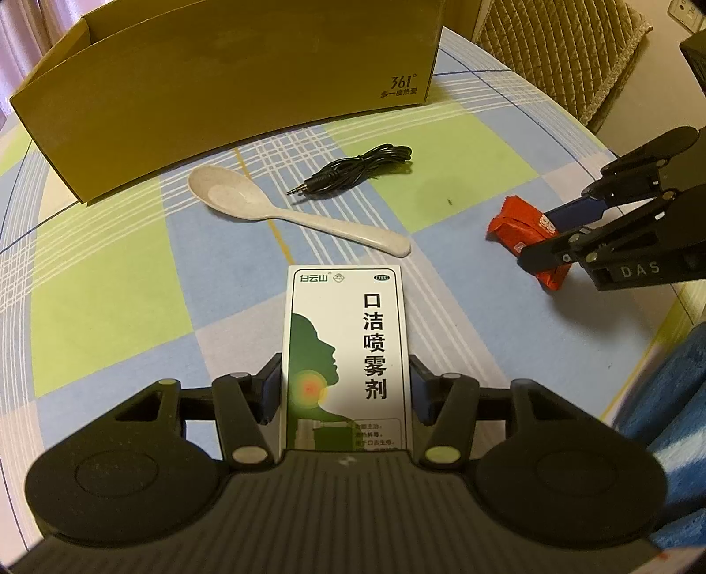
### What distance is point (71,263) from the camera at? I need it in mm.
182 mm

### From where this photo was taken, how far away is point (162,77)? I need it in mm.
154 mm

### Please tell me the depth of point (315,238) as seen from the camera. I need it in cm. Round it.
20 cm

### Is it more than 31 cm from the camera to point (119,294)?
no

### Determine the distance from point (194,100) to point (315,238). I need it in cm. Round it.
13 cm

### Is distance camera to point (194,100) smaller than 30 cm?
yes

